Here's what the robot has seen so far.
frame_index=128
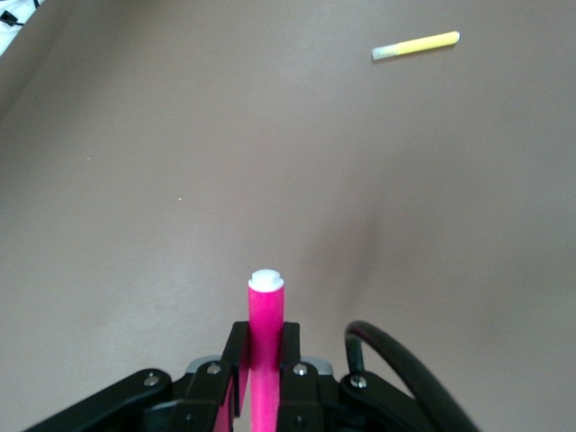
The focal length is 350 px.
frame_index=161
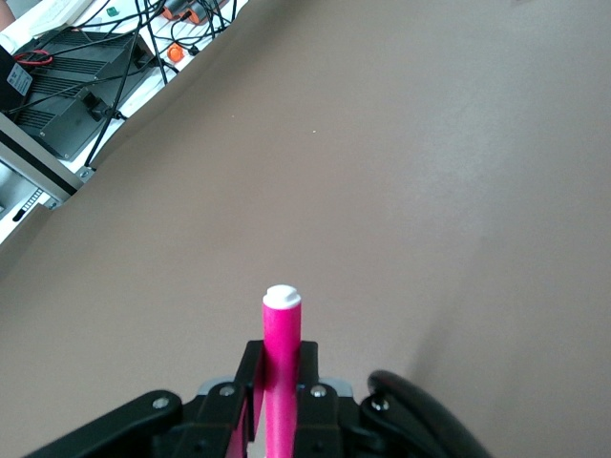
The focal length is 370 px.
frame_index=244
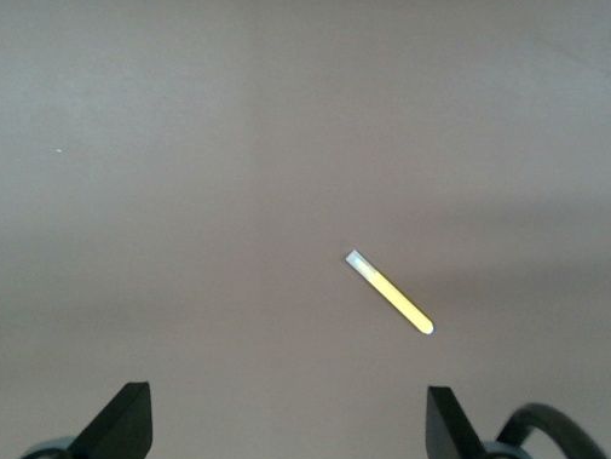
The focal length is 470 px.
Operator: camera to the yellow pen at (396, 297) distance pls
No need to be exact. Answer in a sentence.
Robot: The distance from the camera to the yellow pen at (396, 297) is 0.53 meters.
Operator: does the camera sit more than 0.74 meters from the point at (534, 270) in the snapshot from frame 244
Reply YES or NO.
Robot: NO
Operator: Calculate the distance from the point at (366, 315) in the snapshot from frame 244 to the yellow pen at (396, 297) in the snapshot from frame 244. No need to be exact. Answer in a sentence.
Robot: The point at (366, 315) in the snapshot from frame 244 and the yellow pen at (396, 297) in the snapshot from frame 244 are 0.04 meters apart.
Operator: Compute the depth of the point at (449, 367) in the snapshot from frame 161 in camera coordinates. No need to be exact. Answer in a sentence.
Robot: The camera sees the point at (449, 367) in the snapshot from frame 161 at a depth of 0.29 meters.
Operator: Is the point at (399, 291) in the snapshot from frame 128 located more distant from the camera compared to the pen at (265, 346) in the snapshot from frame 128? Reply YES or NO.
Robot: YES
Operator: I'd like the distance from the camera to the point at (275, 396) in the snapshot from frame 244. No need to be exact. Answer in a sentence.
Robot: The z-distance from the camera to the point at (275, 396) in the snapshot from frame 244 is 0.57 meters.
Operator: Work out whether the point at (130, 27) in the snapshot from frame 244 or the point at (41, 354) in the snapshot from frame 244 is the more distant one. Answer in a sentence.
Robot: Of the point at (130, 27) in the snapshot from frame 244 and the point at (41, 354) in the snapshot from frame 244, the one farther from the camera is the point at (41, 354) in the snapshot from frame 244.
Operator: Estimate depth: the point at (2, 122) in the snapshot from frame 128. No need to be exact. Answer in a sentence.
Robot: The camera sees the point at (2, 122) in the snapshot from frame 128 at a depth of 0.46 meters.
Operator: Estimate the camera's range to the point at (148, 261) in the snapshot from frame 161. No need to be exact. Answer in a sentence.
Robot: The picture puts the point at (148, 261) in the snapshot from frame 161 at a depth of 0.42 meters.
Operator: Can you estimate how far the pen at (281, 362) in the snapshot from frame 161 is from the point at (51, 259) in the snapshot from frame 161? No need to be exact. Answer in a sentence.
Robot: From the point at (51, 259) in the snapshot from frame 161 to the pen at (281, 362) in the snapshot from frame 161 it is 0.44 meters.
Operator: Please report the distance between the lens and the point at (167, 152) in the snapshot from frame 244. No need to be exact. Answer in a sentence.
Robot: Along the camera's viewing axis, the point at (167, 152) in the snapshot from frame 244 is 0.52 meters out.
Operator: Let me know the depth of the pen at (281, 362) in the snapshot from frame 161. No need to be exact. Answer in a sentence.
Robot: The pen at (281, 362) in the snapshot from frame 161 is at a depth of 0.14 meters.
